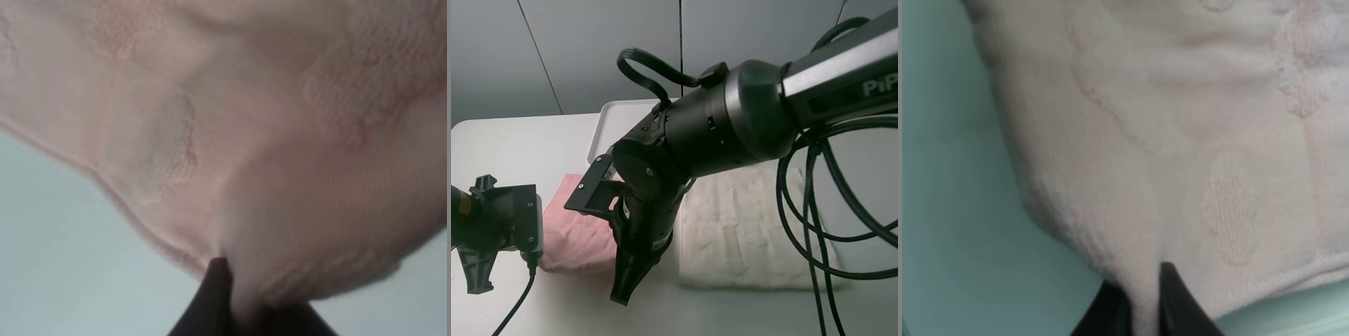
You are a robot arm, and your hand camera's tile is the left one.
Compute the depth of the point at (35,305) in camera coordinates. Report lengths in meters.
0.15 meters
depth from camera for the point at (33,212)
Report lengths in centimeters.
14 centimeters
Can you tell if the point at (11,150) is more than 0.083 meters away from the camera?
yes
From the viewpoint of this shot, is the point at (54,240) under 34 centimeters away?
yes
